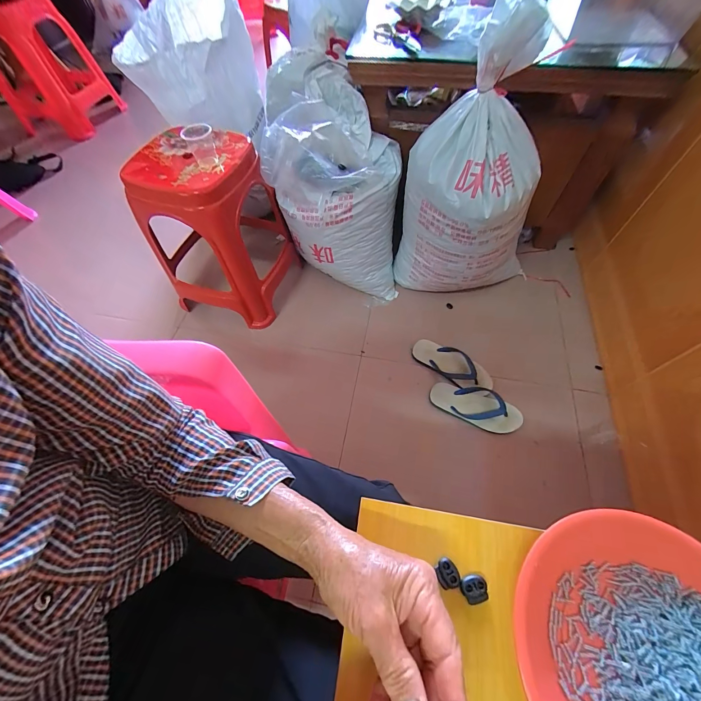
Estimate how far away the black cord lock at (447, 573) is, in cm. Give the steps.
Edge pixels: (442, 557), (453, 589)
Real span ≈ 2.9 cm
Span in the image = √((453 - 442)² + (589 - 557)²) = 34 px
Focal length ≈ 320 px
Depth = focal length · real span / span in the image = 320 · 2.9 / 34 = 27.3 cm
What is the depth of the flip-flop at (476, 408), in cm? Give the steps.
Edge pixels: (434, 384), (521, 426)
Real span ≈ 26.2 cm
Span in the image = √((521 - 434)² + (426 - 384)²) = 97 px
Depth = focal length · real span / span in the image = 320 · 26.2 / 97 = 86.4 cm
